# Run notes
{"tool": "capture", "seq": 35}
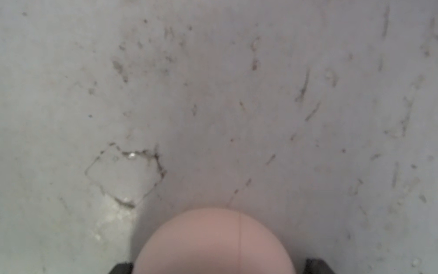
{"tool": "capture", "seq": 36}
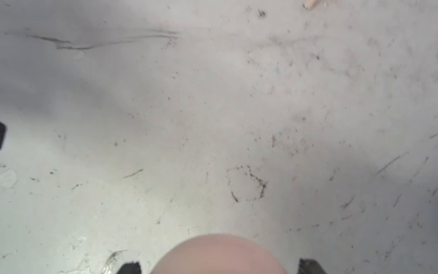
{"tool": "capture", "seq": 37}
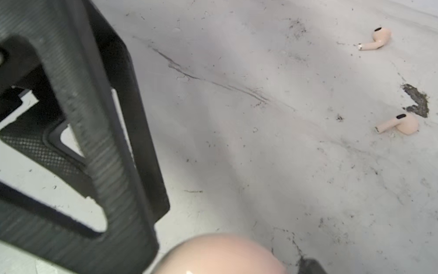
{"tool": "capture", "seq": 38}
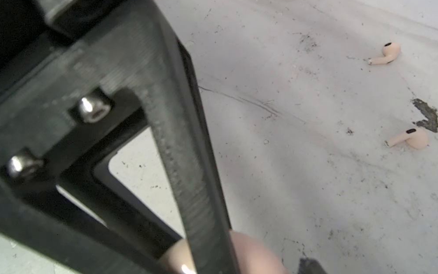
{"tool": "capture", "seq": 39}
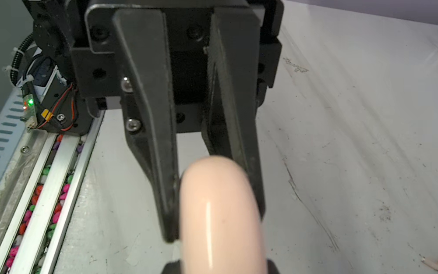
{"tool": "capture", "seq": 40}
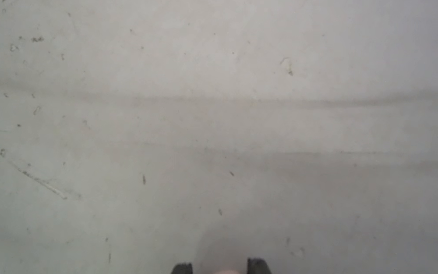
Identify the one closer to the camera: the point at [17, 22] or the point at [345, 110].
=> The point at [345, 110] sits closer.
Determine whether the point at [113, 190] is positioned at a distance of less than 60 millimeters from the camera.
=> no
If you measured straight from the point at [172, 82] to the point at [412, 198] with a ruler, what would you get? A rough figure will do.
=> roughly 91 millimeters
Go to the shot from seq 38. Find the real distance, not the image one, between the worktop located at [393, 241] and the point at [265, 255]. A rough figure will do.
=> About 172 millimeters.
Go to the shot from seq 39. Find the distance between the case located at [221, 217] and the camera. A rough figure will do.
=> It's about 73 millimeters away.
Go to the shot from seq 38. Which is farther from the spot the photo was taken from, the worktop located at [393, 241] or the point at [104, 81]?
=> The more distant is the worktop located at [393, 241].
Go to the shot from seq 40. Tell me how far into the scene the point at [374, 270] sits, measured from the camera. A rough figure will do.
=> It's roughly 94 millimeters from the lens.
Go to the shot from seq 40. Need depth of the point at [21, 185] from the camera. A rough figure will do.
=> Roughly 120 millimeters.
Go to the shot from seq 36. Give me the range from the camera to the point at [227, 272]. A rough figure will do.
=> The camera is 82 millimeters from the point at [227, 272].
